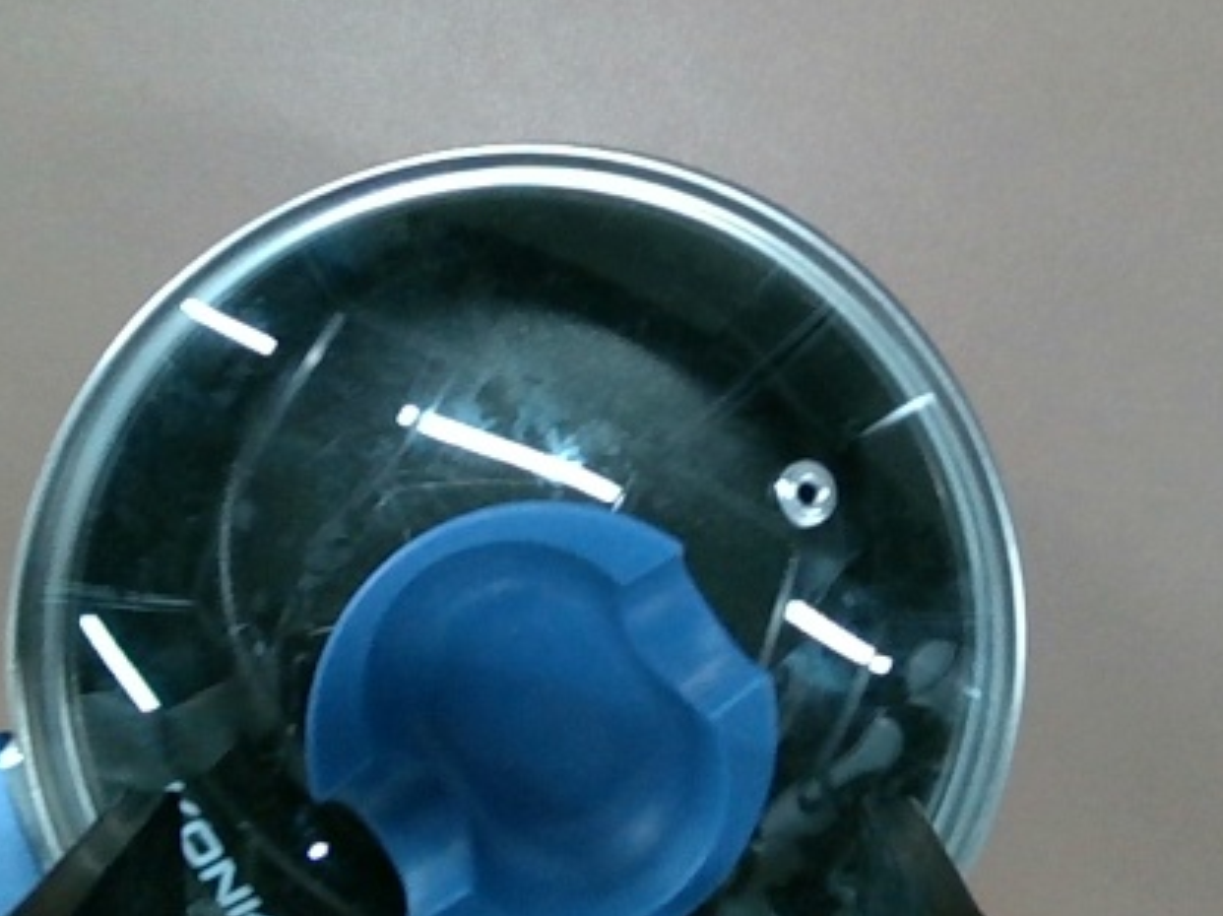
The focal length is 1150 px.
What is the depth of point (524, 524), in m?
0.144
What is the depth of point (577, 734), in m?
0.153
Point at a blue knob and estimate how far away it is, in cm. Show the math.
Position in the image: (545, 725)
Edge pixels: (382, 847), (711, 612)
Span in pixels = √((711 - 382)² + (847 - 612)²) = 404 px
Actual span ≈ 5.2 cm
Distance from the camera = focal length × actual span / span in pixels = 1150 × 5.2 / 404 = 14.8 cm
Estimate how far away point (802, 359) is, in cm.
20.4
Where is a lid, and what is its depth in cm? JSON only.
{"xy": [524, 536], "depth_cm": 14.4}
